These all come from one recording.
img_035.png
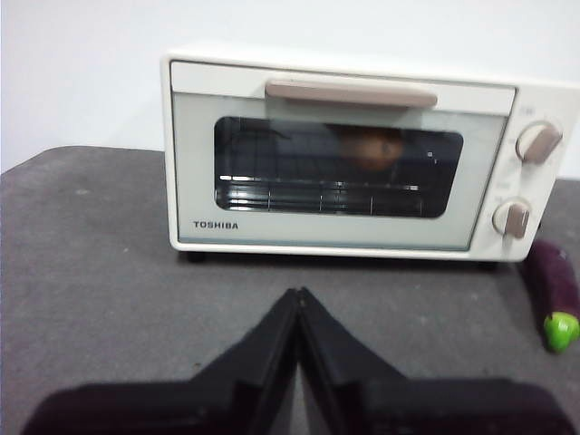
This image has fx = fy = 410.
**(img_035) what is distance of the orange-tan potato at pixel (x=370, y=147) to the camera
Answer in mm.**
367 mm

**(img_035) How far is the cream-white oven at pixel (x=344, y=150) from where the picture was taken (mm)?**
366 mm

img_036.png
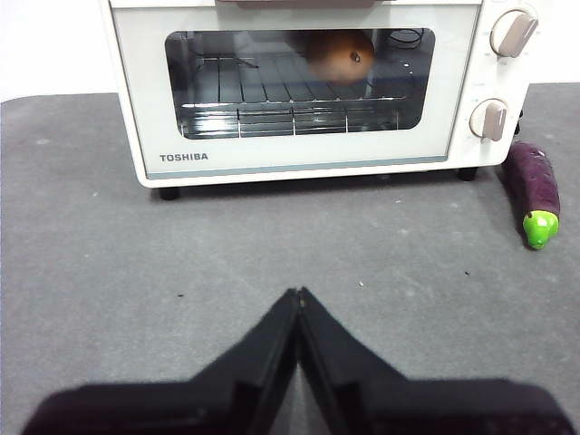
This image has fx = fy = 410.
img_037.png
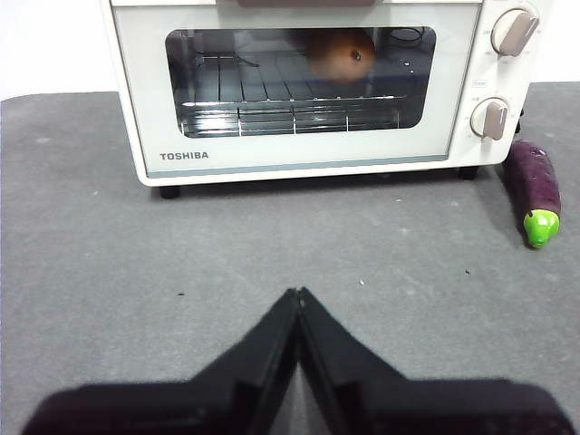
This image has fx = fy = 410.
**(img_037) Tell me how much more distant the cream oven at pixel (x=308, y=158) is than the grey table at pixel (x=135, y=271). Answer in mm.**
70 mm

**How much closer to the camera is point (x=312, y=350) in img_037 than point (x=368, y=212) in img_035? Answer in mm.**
304 mm

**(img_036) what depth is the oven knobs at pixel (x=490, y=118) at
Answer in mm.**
381 mm

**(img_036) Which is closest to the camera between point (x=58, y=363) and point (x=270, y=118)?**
point (x=58, y=363)

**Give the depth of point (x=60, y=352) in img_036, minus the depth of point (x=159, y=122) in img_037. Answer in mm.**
-92 mm

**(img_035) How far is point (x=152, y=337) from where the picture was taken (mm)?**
324 mm

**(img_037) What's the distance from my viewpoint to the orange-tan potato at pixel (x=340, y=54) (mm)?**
342 mm

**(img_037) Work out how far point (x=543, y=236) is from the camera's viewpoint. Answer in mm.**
339 mm

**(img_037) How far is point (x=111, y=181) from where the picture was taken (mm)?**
440 mm

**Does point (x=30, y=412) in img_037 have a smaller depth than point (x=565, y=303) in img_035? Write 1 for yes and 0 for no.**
1

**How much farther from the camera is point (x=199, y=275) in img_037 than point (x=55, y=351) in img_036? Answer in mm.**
58 mm

